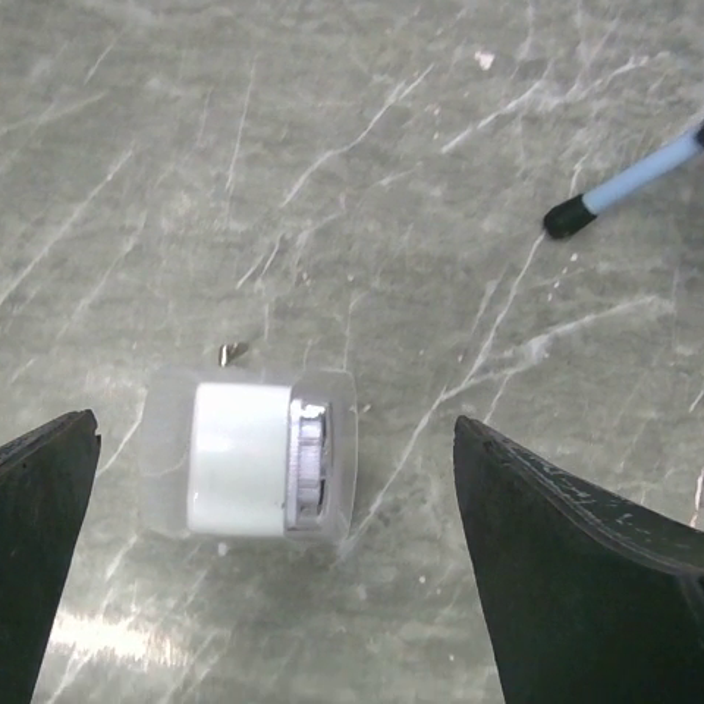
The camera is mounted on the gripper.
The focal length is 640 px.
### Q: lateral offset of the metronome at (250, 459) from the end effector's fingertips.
Left 6mm.

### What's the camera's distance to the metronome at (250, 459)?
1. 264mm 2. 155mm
2

